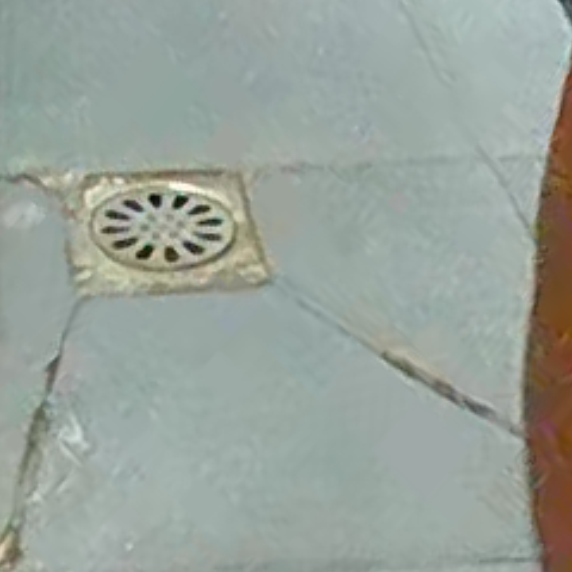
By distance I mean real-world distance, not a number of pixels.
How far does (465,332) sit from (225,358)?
120mm

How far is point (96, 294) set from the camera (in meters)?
0.704

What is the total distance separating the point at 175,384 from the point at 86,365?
1.72 inches

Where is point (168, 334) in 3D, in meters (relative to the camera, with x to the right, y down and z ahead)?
(-0.059, 0.025, 0.687)

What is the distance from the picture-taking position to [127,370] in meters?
0.663

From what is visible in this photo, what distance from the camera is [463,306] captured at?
700 millimetres

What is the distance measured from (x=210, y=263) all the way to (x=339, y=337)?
0.283 feet

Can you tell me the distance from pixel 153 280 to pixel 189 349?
57 mm

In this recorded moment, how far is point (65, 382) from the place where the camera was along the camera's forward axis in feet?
2.109

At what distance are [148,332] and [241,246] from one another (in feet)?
0.291

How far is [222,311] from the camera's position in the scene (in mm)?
707

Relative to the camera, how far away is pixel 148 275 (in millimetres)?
723

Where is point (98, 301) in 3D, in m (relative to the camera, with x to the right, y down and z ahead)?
(-0.096, 0.008, 0.698)

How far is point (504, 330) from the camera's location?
2.253 feet

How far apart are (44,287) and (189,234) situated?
0.311 ft

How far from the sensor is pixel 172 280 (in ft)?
2.371

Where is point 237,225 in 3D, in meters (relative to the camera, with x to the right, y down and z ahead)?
(-0.027, -0.034, 0.760)

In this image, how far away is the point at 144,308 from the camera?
0.699m
